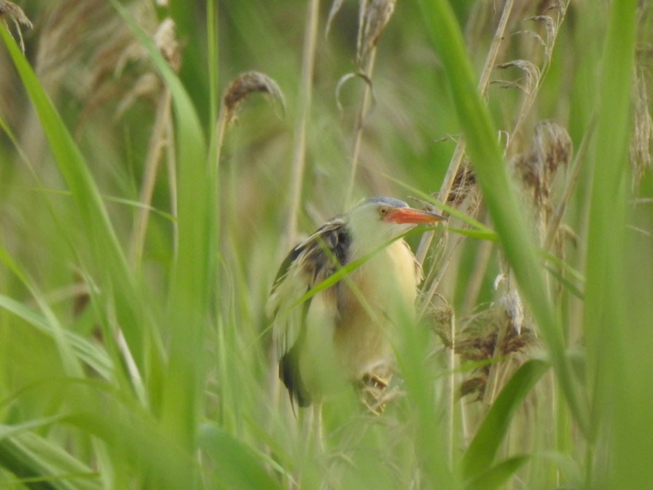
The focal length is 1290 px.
Query: Let's figure out how wide the little bittern at (347, 303) is.
Result: 0.121 m
